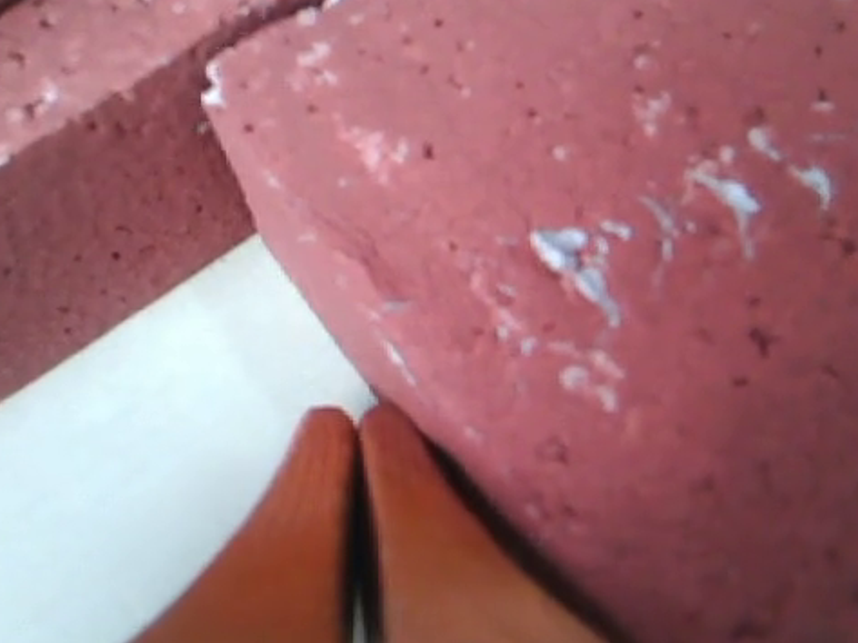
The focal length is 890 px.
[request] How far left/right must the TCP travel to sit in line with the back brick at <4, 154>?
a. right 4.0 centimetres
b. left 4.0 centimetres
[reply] b. left 4.0 centimetres
